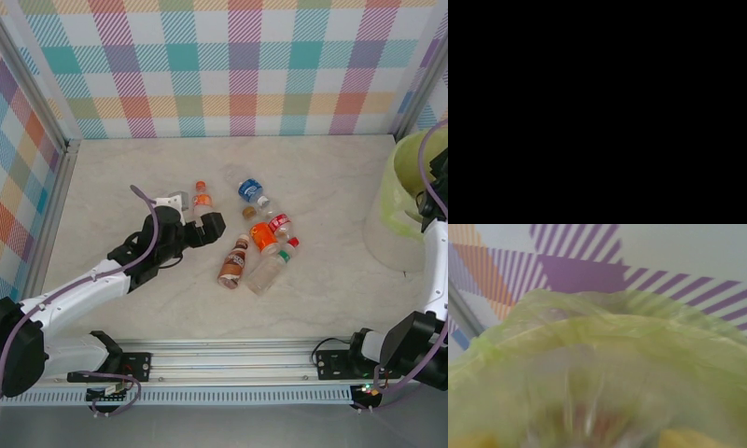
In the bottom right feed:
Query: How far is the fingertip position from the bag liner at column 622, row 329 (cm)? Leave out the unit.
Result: 10.2
